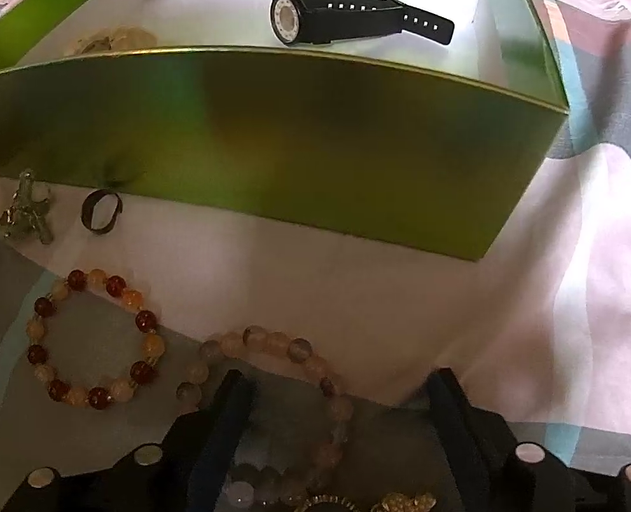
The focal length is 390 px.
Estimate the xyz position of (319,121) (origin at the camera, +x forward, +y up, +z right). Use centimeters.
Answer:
(9.7, 3.5, 0.1)

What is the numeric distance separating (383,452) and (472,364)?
0.132 ft

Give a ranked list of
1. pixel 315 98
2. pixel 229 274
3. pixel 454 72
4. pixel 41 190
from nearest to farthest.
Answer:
pixel 315 98 → pixel 229 274 → pixel 41 190 → pixel 454 72

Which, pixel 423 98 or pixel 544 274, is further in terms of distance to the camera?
pixel 544 274

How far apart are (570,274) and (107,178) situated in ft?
0.627

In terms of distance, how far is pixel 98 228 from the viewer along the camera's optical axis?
0.481ft

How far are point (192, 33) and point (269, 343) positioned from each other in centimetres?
21.5

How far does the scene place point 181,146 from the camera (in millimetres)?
119

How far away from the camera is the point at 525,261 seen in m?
0.132

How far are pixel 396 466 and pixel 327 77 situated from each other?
10.7 cm

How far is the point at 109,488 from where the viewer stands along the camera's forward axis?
6.0 centimetres

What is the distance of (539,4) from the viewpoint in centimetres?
26.4

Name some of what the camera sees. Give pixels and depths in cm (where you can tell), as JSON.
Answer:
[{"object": "black watch", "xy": [346, 18], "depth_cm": 18.7}, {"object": "pale pink bead bracelet", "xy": [296, 388]}, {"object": "amber-and-red bead bracelet", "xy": [95, 337]}]

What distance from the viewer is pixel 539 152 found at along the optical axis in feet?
0.276

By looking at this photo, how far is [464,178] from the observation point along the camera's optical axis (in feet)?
0.331

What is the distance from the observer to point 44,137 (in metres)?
0.129

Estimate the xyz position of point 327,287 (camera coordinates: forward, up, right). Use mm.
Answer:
(131, -11, 4)
